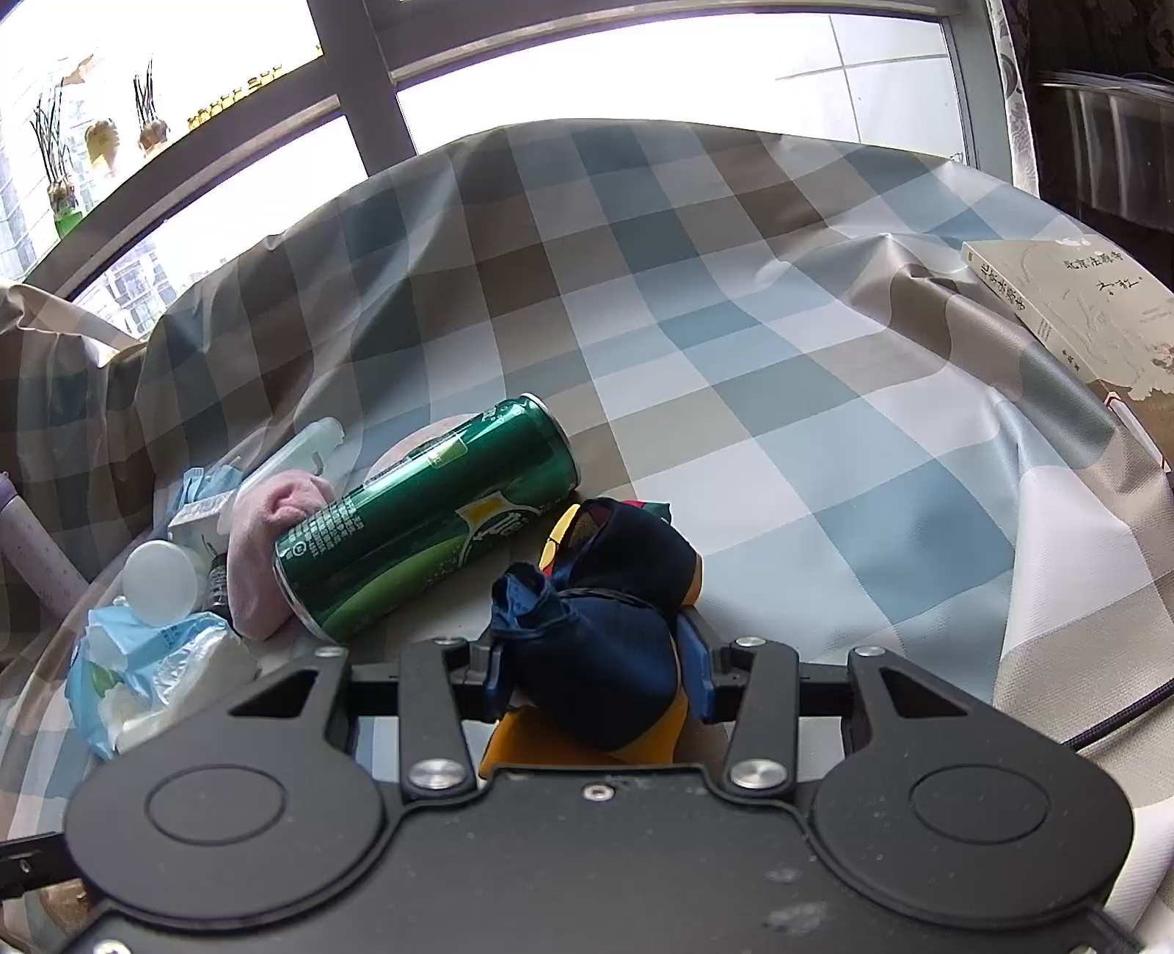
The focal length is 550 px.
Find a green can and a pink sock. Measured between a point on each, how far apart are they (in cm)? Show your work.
Green can: at (475, 485), depth ≈ 22.5 cm
Pink sock: at (287, 498), depth ≈ 23.0 cm
Difference in the image plane ≈ 9.6 cm
Depth difference = 23.0 − 22.5 = 0.5 cm
Straight-line distance = √(difference in the image plane² + depth difference²) = √(9.6² + 0.5²) = 9.6 cm
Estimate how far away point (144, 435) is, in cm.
44.4
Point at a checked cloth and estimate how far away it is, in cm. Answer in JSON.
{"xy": [756, 329], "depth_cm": 34.8}
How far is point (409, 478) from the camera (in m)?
0.222
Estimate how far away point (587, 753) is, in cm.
11.3
